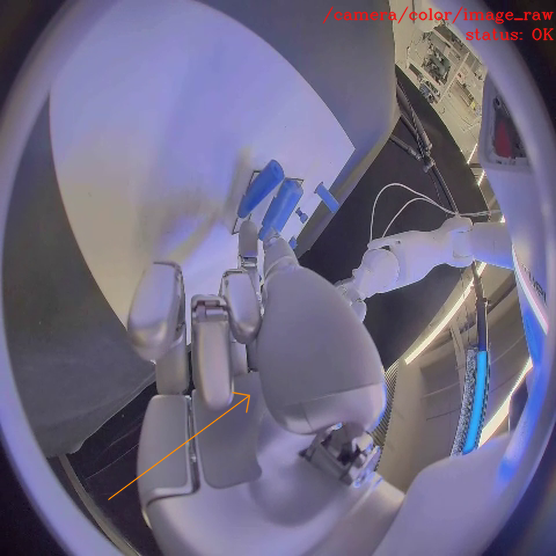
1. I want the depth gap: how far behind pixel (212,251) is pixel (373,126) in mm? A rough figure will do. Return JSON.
{"result_mm": 80}
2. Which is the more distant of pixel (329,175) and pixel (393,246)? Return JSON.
{"result": "pixel (393,246)"}
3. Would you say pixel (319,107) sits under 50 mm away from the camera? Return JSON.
{"result": false}
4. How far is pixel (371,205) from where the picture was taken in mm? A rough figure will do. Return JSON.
{"result_mm": 592}
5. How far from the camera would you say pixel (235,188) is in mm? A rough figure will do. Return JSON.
{"result_mm": 116}
